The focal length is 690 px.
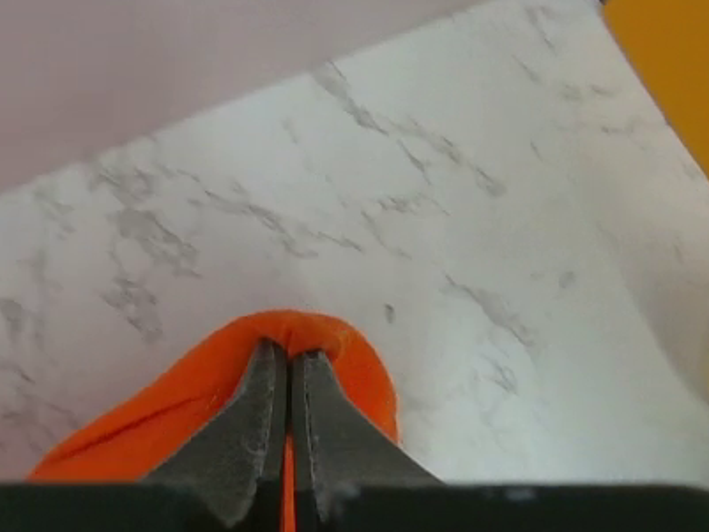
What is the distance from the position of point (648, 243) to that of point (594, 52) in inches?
5.36

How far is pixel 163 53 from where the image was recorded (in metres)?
0.39

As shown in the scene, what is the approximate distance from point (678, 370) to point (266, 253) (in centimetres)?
25.9

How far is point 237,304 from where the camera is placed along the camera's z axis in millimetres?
431

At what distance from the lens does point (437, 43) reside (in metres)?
0.48

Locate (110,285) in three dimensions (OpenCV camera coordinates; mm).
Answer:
(-157, 13, 433)

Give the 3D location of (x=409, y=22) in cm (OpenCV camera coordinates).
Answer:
(3.7, -16.6, 47.1)

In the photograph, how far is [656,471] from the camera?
0.41m

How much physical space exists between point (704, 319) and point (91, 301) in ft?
1.25

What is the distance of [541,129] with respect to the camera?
464mm

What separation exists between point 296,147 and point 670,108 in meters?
0.24

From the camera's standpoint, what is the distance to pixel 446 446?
1.352 feet

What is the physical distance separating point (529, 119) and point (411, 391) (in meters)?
0.20

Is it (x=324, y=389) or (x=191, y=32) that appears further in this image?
(x=191, y=32)

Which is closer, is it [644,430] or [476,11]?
[644,430]

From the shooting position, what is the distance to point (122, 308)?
42.9 centimetres

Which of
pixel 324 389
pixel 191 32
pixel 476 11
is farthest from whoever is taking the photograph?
pixel 476 11

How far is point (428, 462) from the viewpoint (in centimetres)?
41.0

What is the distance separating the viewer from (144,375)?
419mm

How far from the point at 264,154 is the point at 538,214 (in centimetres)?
18.1

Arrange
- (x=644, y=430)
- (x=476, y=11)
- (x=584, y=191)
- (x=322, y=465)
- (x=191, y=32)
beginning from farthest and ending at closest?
(x=476, y=11) > (x=584, y=191) > (x=644, y=430) > (x=191, y=32) > (x=322, y=465)

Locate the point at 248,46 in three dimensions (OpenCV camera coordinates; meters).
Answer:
(-0.065, -0.134, 0.417)

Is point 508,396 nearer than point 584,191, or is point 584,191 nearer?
point 508,396
